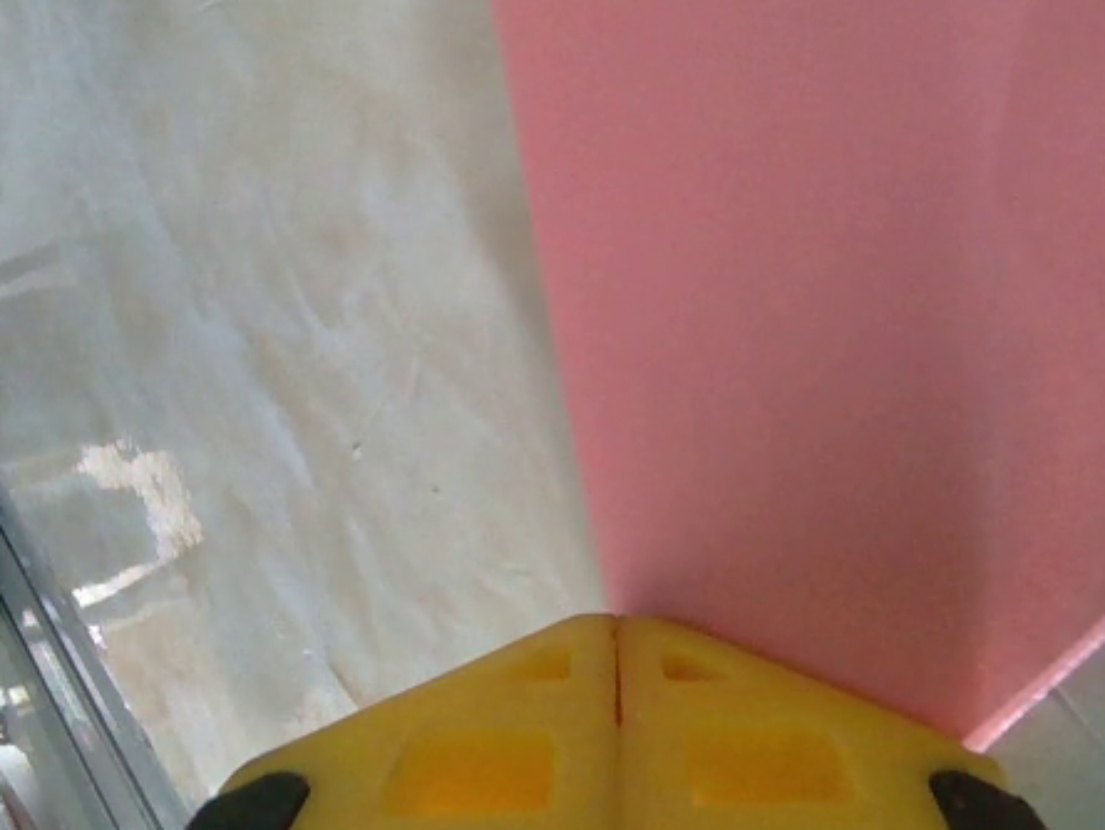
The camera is 6.3 centimeters above the tabletop.
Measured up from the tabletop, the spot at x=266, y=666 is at 0.0 centimeters.
